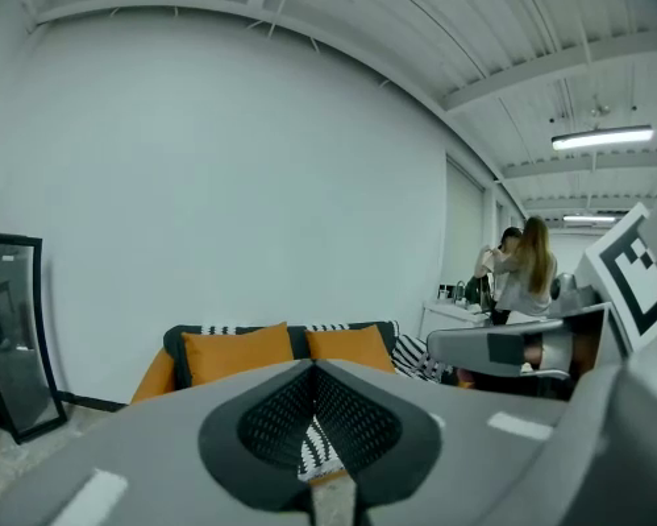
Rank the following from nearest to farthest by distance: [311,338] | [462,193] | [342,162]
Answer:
1. [311,338]
2. [342,162]
3. [462,193]

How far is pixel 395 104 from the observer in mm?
1557

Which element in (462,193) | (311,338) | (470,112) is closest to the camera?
(311,338)

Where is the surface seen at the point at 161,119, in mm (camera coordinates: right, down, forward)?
(-913, -808, 754)

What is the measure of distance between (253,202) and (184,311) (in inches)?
27.70

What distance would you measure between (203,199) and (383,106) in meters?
1.665

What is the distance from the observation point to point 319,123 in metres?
1.208

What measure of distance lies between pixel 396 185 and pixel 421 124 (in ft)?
2.982

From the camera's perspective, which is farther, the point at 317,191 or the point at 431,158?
the point at 431,158

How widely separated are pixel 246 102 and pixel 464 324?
7.681 feet

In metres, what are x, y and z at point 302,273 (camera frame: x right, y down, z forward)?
(-0.161, 0.064, 1.202)

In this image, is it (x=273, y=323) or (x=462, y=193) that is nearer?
(x=273, y=323)

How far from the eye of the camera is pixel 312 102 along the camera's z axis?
117.7cm

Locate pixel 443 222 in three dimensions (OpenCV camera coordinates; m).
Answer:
(1.201, -0.431, 1.919)

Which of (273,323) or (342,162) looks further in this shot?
(342,162)

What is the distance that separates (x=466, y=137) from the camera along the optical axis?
1.914 metres

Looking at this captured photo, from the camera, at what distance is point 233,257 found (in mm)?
1008

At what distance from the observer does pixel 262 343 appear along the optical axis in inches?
36.14

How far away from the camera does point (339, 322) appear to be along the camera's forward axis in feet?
4.414

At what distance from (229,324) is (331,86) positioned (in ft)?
5.928

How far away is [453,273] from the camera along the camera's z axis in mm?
2341

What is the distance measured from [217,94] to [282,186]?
2.359 ft

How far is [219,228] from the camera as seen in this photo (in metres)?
0.965
